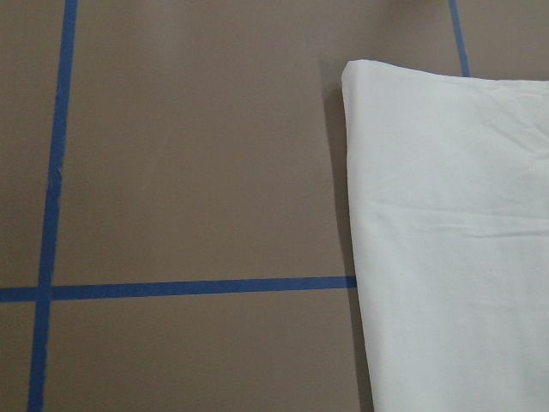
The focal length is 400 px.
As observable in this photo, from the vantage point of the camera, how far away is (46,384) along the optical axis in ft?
0.872

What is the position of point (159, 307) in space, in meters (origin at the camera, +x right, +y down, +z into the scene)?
(-0.086, 0.074, 0.296)

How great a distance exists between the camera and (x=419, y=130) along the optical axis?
399 mm

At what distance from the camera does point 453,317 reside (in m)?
0.349

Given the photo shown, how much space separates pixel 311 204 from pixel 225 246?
0.278 ft

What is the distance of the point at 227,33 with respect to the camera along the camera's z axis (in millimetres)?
370

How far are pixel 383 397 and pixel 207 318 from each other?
15.1cm

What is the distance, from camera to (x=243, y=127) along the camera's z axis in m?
0.350

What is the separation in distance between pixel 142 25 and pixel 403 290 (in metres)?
0.324

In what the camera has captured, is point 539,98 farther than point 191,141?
Yes

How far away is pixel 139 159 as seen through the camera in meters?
0.320

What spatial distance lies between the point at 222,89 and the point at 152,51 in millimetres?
68

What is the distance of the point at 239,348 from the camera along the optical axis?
0.303 metres

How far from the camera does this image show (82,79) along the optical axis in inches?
12.77

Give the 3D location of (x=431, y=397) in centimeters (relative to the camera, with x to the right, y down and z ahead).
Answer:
(12.8, 15.5, 32.5)

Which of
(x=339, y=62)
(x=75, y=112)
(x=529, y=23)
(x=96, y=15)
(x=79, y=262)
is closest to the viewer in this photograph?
(x=79, y=262)

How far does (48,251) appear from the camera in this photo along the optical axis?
286 millimetres

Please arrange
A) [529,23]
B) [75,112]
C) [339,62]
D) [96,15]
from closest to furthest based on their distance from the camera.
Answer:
[75,112] → [96,15] → [339,62] → [529,23]

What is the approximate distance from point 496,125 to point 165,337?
38.9 cm

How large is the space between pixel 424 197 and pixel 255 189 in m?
0.165

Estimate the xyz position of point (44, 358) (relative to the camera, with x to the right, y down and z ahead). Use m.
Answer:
(-0.156, 0.102, 0.269)

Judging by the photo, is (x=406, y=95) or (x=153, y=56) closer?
(x=153, y=56)

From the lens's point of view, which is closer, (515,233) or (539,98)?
(515,233)
